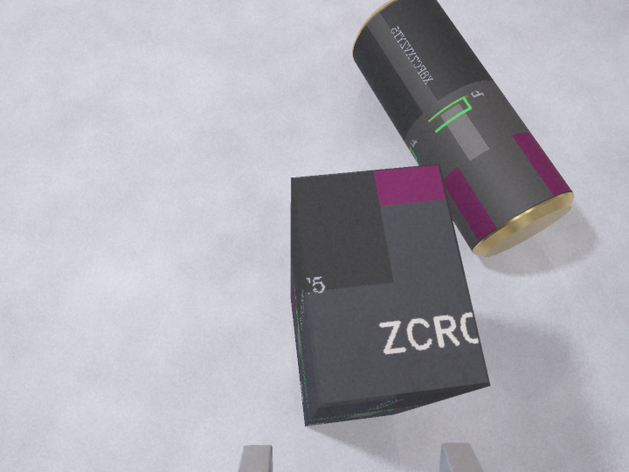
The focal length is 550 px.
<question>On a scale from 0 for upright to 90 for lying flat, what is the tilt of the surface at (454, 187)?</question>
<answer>22°.</answer>
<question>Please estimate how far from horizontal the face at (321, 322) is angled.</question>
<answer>0°.</answer>
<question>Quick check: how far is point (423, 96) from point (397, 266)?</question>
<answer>147 millimetres.</answer>
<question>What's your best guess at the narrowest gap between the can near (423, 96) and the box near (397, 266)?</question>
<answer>47 millimetres.</answer>
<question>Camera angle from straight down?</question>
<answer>21°.</answer>
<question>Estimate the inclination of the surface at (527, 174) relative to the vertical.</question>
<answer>90°.</answer>
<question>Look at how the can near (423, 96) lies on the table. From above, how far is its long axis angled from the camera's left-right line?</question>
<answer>64°.</answer>
